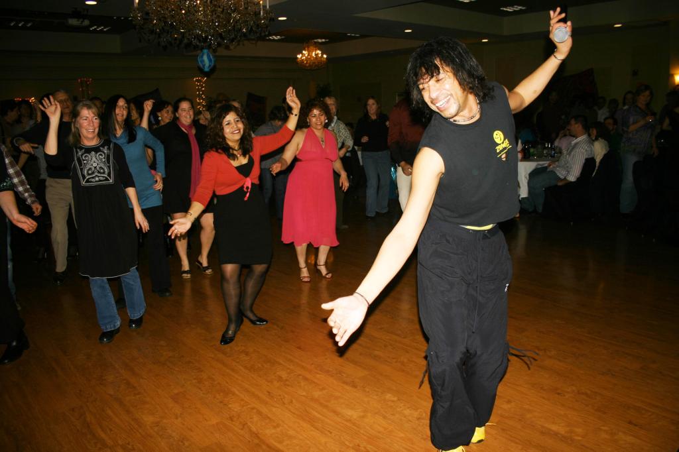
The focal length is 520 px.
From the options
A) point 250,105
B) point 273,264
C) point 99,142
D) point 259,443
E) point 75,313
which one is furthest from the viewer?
point 250,105

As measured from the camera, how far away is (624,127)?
7.13 metres

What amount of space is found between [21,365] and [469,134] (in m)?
3.08

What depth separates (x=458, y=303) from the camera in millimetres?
1957

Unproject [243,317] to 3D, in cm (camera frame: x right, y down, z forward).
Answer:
(-71, 68, 388)

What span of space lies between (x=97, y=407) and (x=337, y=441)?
1315mm

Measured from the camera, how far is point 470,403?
2062 mm

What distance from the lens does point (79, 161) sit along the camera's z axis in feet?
11.0

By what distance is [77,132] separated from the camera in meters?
3.34

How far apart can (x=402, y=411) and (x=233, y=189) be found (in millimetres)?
1730

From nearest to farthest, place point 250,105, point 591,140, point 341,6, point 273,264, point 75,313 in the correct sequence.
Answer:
1. point 75,313
2. point 273,264
3. point 591,140
4. point 341,6
5. point 250,105

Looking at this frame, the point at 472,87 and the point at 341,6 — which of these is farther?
the point at 341,6

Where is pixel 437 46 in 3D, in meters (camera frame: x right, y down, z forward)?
(0.34, -0.63, 1.81)

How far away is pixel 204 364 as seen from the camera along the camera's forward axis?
10.5ft

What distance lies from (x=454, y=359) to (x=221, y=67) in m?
14.9

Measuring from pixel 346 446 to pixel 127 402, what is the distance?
1.24m

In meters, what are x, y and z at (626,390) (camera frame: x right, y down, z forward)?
(1.51, 0.86, 2.74)

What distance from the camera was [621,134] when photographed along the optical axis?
771 cm

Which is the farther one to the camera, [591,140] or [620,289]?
[591,140]

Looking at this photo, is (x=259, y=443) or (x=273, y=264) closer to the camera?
(x=259, y=443)

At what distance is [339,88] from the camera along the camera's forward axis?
17.3m

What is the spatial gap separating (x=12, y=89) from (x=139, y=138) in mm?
10348

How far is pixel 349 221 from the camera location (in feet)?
24.6
